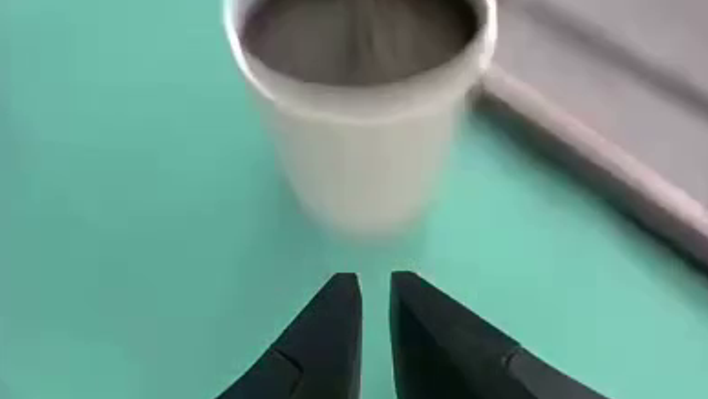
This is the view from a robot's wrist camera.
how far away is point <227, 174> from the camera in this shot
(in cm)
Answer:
39.6 centimeters, roughly.
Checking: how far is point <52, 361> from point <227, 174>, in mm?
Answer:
155 millimeters or so.
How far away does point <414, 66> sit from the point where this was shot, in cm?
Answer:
It's roughly 29.3 centimeters from the lens.
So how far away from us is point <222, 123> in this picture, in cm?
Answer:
41.9 centimeters from the camera.
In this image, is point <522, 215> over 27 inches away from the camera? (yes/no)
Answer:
no
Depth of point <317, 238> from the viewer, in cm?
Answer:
Depth: 37.1 centimeters.
